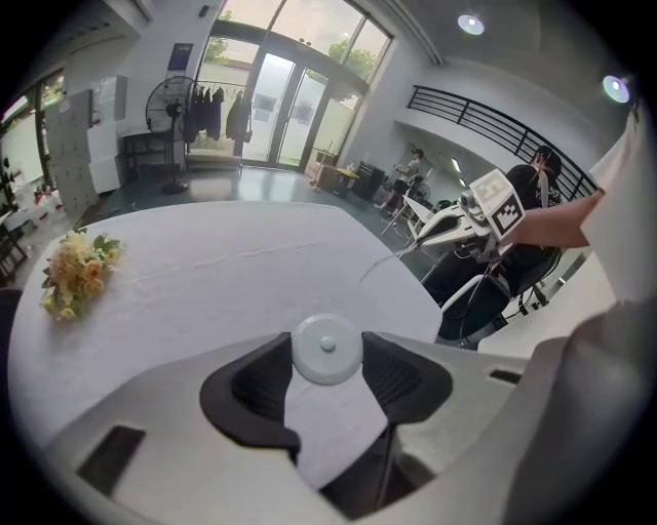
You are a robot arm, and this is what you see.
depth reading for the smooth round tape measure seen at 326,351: 0.09 meters
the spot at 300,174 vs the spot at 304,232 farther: the spot at 300,174
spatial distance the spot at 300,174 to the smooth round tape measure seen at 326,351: 4.29 meters
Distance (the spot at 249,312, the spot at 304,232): 0.30 meters
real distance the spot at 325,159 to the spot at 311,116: 1.16 meters
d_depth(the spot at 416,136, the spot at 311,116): 1.42 meters
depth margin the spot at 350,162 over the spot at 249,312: 3.73 meters
